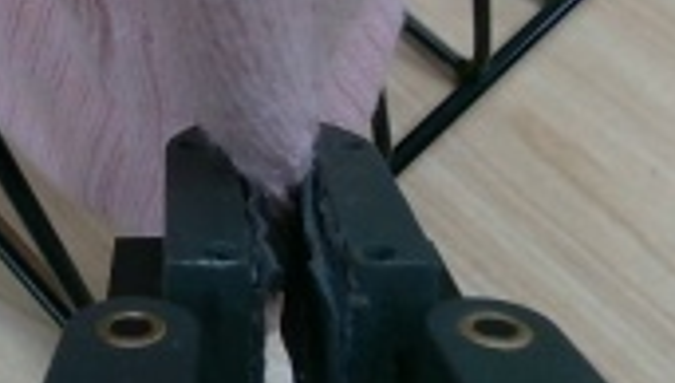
Input: Depth estimate for pixel [242, 278], please. Tell me briefly.
Output: Approximately 79 millimetres.
Input: In three-dimensional space, how far apart are pixel [424, 88] and pixel [444, 65]? Tell me briefly.
Output: Roughly 8 millimetres in a straight line.
Input: how far is it pixel [242, 278] to pixel [13, 238]
Tell me briefly.
Output: Straight line: 88 millimetres.
